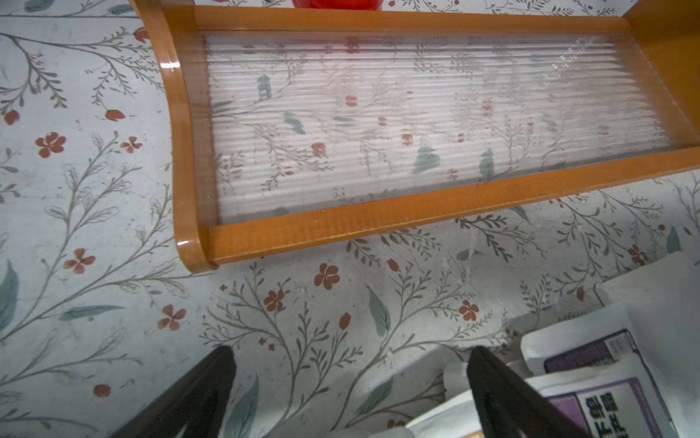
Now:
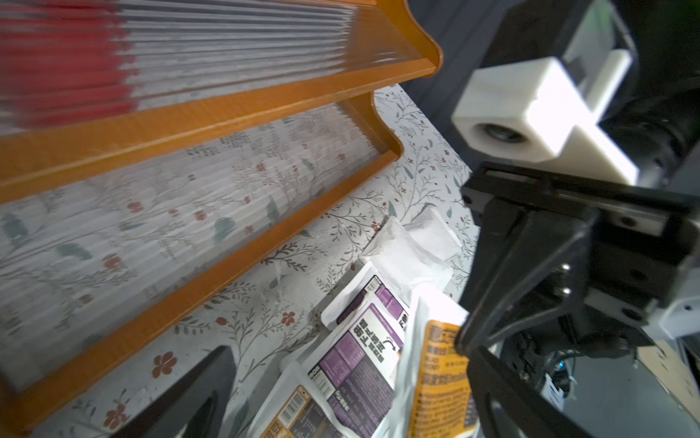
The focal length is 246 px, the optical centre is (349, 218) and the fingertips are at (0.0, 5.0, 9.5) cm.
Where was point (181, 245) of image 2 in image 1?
[378, 158]
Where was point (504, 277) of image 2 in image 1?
out of view
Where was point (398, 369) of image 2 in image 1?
out of view
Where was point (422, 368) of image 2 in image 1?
out of view
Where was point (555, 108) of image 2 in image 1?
out of view
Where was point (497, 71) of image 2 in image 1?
out of view
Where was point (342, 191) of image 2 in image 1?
[592, 178]
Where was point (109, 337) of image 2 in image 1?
[296, 216]
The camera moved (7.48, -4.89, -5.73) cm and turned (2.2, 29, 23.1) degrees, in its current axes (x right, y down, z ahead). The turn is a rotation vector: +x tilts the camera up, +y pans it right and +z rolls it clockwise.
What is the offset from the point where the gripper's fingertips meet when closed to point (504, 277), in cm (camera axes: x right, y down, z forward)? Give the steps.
Match in image 1: out of view, so can't triangulate
Depth by eye ≈ 12.1 cm
Right of the camera ≈ 7.7 cm
Down from the camera ≈ 2.7 cm
From the fingertips = (right, down, depth) - fingertips = (7.7, 2.7, 12.1) - (0.0, 5.0, 9.5) = (7.7, -2.3, 2.6) cm
Between the fingers? no
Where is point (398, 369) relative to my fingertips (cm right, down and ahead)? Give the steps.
Match in image 1: out of view, so can't triangulate
Depth by eye ≈ 11.5 cm
Right of the camera ≈ 2.3 cm
Down from the camera ≈ 6.6 cm
From the fingertips = (right, down, depth) - fingertips = (2.3, 6.6, 11.5) - (0.0, 5.0, 9.5) = (2.3, 1.6, 2.0) cm
Between the fingers? no
